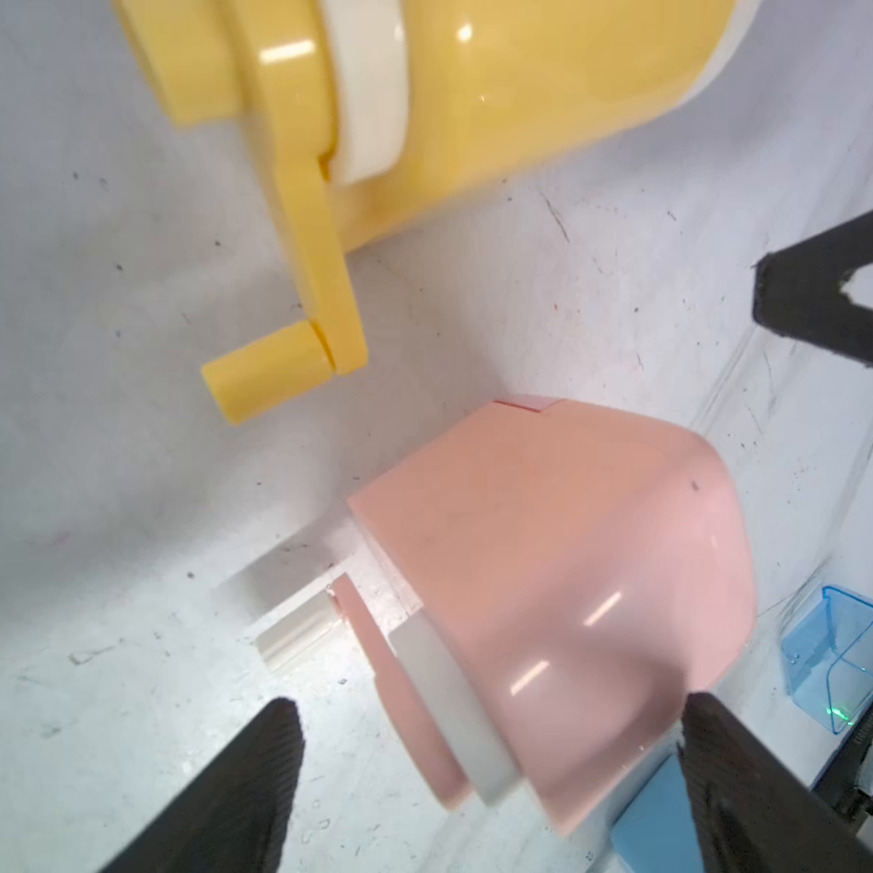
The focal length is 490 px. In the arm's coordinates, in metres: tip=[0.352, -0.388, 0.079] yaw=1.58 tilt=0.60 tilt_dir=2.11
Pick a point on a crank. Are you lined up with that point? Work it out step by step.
Crank: at (297, 634)
Where the gripper would land, going straight down: (462, 713)
Offset right in the image ≈ -0.020 m
Offset up in the image ≈ -0.006 m (as if seen from straight overhead; perspective puts the point's pixel above the landing spot)
Image right, in the arm's axes = (cos(yaw), sin(yaw)) = (cos(1.58), sin(1.58)) = (-0.009, 1.000)
Image up, in the arm's axes = (-sin(yaw), cos(yaw)) = (-1.000, -0.009)
Move = offset right × image right + offset up × image up = -0.020 × (-0.009, 1.000) + (-0.006) × (-1.000, -0.009) = (0.006, -0.020) m
Goal = tip + move = (0.352, -0.388) + (0.006, -0.020) = (0.358, -0.408) m
Length of the move = √(0.006² + (-0.020)²) = 0.021 m
Lined up (within 0.02 m)? 0.021 ≥ 0.02, so no
